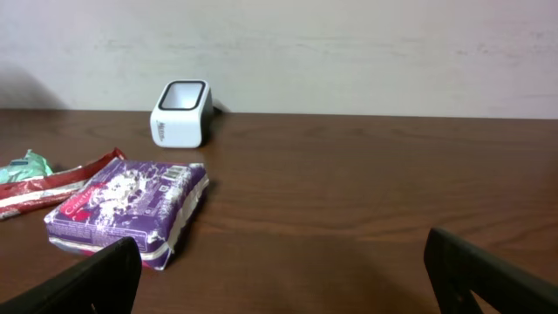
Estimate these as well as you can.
1. If I put my fingers on the left side of the purple packet seen at [136, 201], from the camera's view, are they between the purple packet seen at [136, 201] and the teal packet seen at [30, 167]?
(A) no (B) yes
B
2. From the camera's perspective, is 'to the right of the teal packet seen at [30, 167]' a wrong description of where the purple packet seen at [136, 201] is?
(A) no (B) yes
A
3. In a sideways sweep starting at the far left edge of the camera view, does the gripper line up with the red wrapper seen at [31, 194] before or after its current spot?
(A) after (B) before
B
